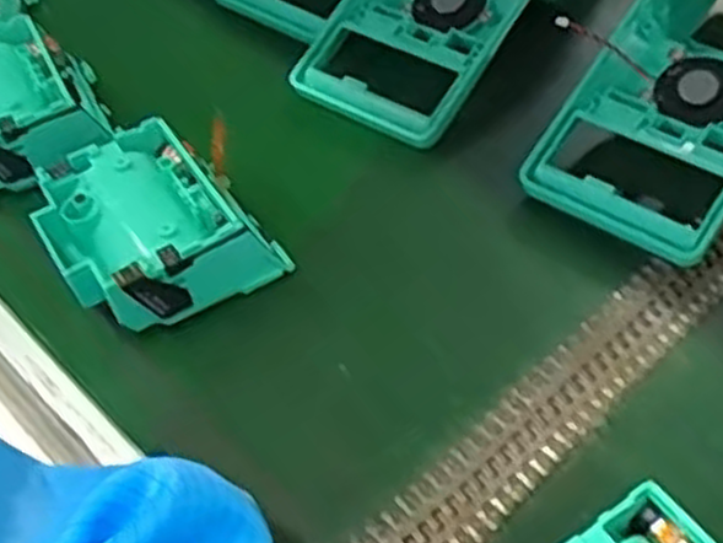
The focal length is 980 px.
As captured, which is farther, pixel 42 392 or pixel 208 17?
pixel 208 17

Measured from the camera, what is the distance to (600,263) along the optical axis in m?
0.42

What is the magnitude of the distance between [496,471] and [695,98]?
0.18 m

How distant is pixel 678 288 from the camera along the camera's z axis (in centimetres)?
36.9

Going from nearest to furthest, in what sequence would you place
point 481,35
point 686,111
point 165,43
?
point 686,111 → point 481,35 → point 165,43

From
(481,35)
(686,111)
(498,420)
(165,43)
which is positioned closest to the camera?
(498,420)

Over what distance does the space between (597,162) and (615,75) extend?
0.124 ft

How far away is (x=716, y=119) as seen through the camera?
0.40m

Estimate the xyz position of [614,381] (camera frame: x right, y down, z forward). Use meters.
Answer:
(0.089, 0.039, 0.345)

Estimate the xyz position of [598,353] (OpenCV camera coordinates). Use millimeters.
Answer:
(85, 29, 352)

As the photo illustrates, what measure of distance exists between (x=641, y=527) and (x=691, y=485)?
40 millimetres

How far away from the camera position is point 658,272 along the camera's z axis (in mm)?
374

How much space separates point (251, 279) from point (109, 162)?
0.08 metres

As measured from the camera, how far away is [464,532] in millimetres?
315

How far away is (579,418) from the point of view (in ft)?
1.10

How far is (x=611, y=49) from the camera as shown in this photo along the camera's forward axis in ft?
1.37

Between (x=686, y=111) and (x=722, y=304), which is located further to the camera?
(x=686, y=111)

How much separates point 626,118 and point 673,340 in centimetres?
10.3

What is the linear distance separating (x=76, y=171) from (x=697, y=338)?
249 mm

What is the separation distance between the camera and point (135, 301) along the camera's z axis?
0.36 m

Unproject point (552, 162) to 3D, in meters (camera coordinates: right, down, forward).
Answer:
(0.079, -0.045, 0.404)

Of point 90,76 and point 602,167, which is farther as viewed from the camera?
point 90,76

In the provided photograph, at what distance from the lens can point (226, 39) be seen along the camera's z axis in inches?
22.36
